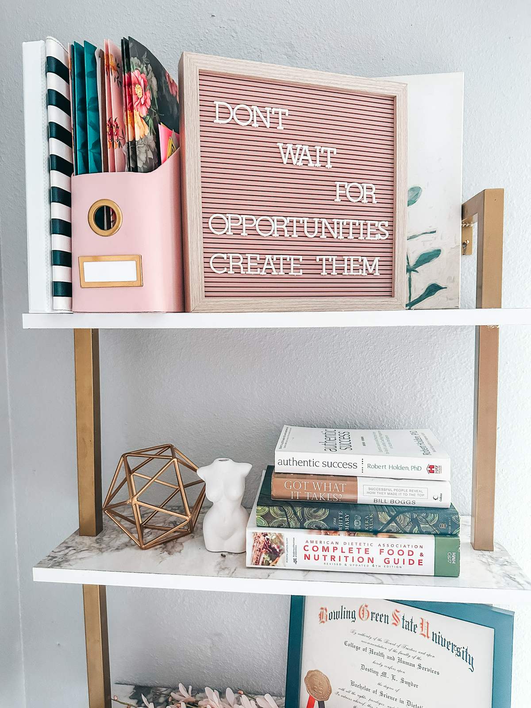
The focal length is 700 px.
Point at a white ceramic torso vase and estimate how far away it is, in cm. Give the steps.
Position in the image: (225, 505)
Edges: (225, 457), (226, 552)
Size in pixels = sqrt((226 - 225)^2 + (552 - 457)^2) = 95 px
Real size: about 11.8 cm
Depth = focal length * real size / size in pixels = 700 * 11.8 / 95 = 86.9 cm
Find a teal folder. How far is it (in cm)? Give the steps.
Position in the image: (93, 109)
Edges: (90, 42), (95, 171)
Size in pixels = sqrt((95 - 90)^2 + (171 - 42)^2) = 129 px
Real size: about 13.9 cm
Depth = focal length * real size / size in pixels = 700 * 13.9 / 129 = 75.4 cm
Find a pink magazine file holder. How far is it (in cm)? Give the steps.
Position in the image: (128, 242)
Edges: (122, 311), (135, 173)
Size in pixels = sqrt((135 - 122)^2 + (311 - 173)^2) = 139 px
Real size: about 14.7 cm
Depth = focal length * real size / size in pixels = 700 * 14.7 / 139 = 74.0 cm
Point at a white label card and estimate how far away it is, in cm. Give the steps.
Position in the image: (109, 271)
Edges: (83, 271), (136, 271)
Size in pixels = 136 - 83 = 53 px
Real size: about 5.6 cm
Depth = focal length * real size / size in pixels = 700 * 5.6 / 53 = 74.0 cm
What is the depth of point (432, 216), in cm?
88.1
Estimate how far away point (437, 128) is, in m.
0.879
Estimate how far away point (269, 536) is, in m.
0.836
